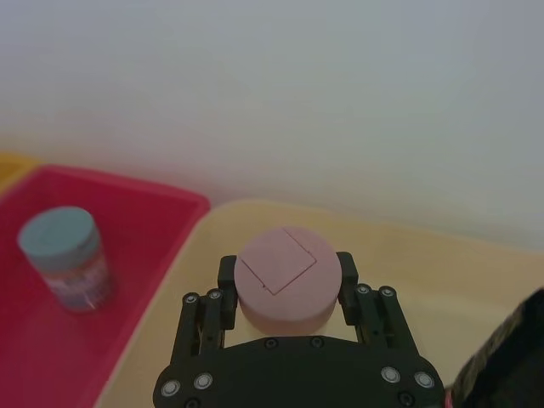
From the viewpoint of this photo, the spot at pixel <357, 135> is 27.1 cm away.
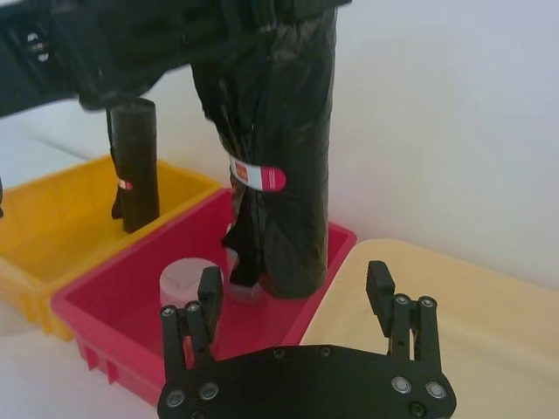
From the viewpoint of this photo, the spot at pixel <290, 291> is 16.6 cm away.
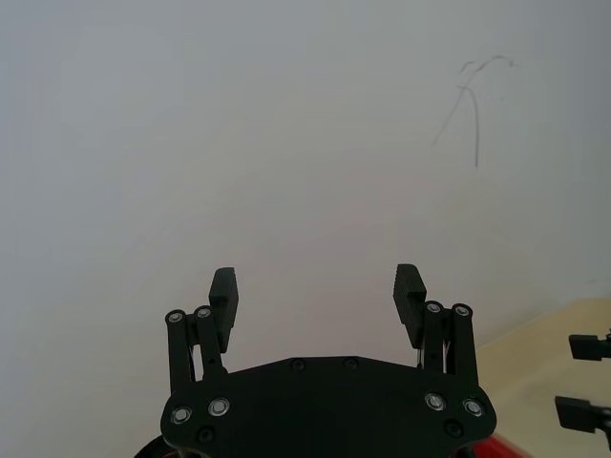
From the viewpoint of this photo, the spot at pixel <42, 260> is 30.5 cm away.
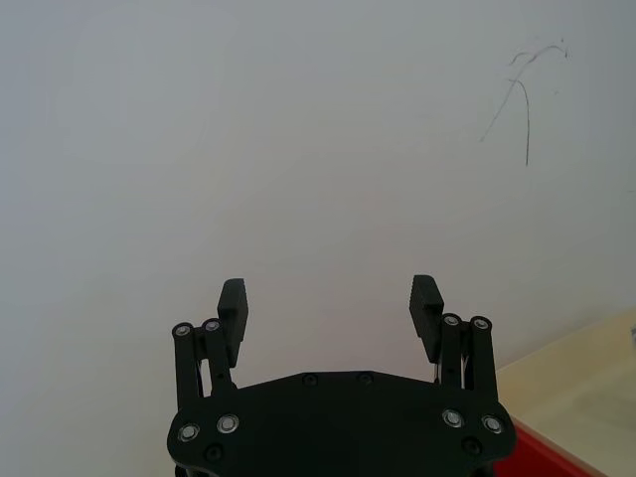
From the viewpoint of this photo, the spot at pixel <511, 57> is 43.3 cm away.
